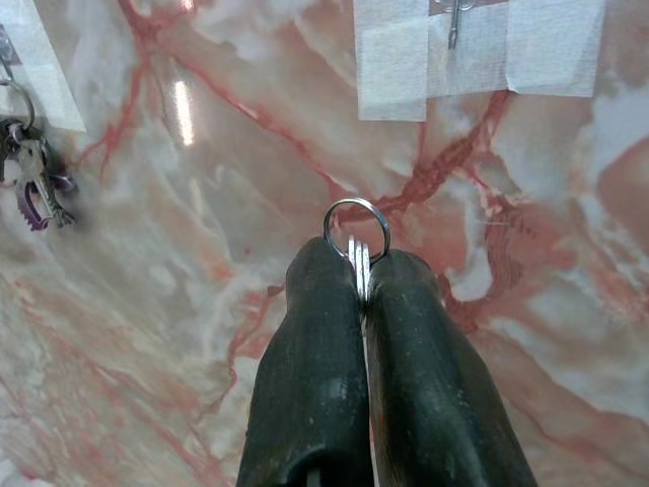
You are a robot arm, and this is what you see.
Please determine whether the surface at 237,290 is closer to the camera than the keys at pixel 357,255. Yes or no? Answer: no
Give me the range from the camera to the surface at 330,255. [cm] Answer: ~9.6 cm
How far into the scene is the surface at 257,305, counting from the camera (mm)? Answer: ~301 mm
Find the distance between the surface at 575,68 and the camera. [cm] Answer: ~16.4 cm
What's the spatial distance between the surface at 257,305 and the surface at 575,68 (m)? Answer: ~0.236 m
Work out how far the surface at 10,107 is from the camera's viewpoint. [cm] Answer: ~28.8 cm
